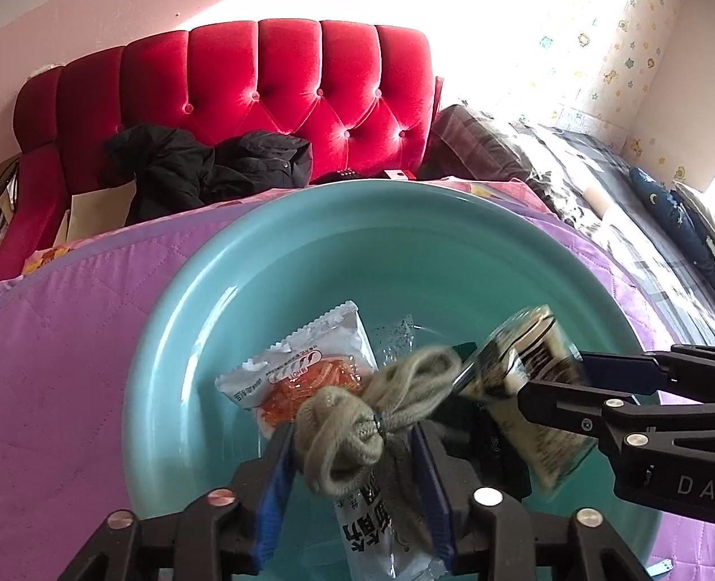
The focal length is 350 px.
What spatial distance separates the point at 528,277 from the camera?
0.700 ft

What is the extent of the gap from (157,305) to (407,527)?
14.1 centimetres

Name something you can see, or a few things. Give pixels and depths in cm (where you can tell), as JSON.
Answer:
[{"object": "coiled grey-green rope", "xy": [351, 432]}, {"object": "beige snack packet", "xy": [532, 433], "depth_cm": 14.6}, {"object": "large teal basin", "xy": [414, 244], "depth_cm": 22.6}, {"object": "purple quilt", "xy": [28, 379]}, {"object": "silver packet", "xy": [380, 550], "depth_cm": 11.6}, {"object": "red tufted sofa", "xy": [266, 97], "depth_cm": 82.0}]

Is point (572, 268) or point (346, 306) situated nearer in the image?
point (346, 306)

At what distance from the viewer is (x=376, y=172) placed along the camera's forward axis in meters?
1.073

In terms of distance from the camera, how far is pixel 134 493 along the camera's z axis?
0.279 feet

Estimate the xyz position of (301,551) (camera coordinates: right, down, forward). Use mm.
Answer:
(-28, 128, 136)

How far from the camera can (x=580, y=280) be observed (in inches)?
7.62

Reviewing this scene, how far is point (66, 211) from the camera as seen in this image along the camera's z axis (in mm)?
659

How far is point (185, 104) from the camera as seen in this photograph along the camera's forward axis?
73.6 centimetres

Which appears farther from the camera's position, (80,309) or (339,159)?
(339,159)

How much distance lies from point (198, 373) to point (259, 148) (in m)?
0.769

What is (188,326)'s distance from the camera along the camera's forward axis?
141mm

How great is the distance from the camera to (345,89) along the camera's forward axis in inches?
34.61

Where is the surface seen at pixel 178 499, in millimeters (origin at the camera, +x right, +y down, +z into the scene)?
(-65, 72, 96)

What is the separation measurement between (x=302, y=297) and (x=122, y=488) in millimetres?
168

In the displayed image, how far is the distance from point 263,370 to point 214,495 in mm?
78
